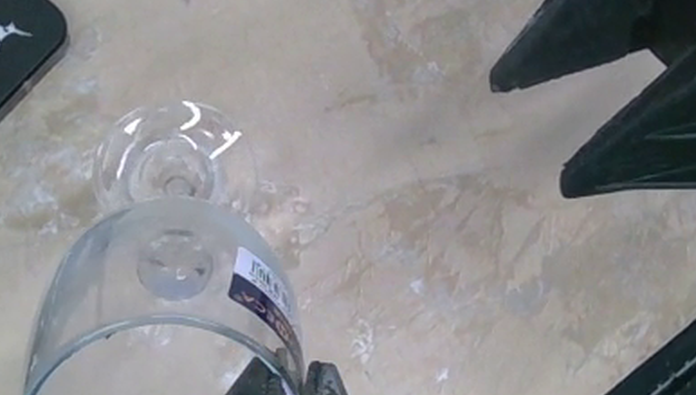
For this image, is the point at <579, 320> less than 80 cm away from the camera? yes
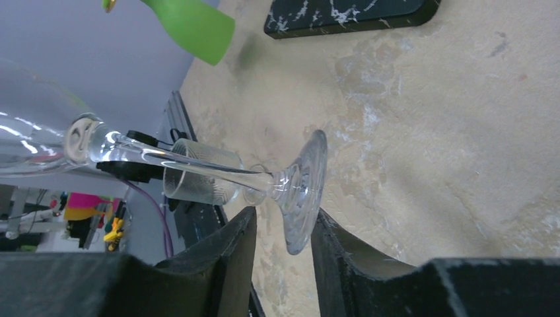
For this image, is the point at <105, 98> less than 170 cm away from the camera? yes
